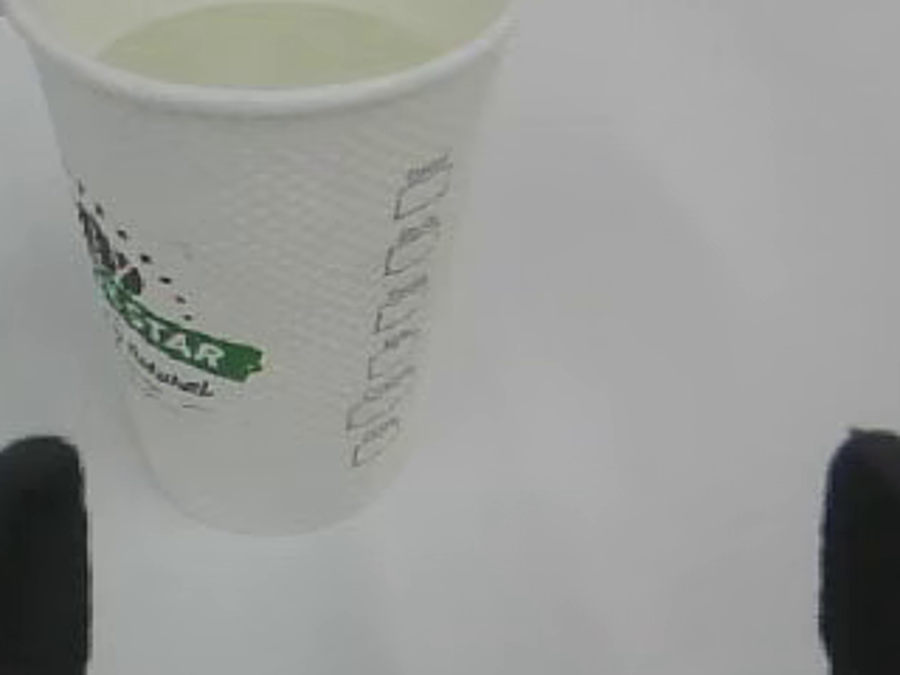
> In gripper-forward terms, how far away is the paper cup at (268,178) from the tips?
9.1 cm.
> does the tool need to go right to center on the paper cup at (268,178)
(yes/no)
No.
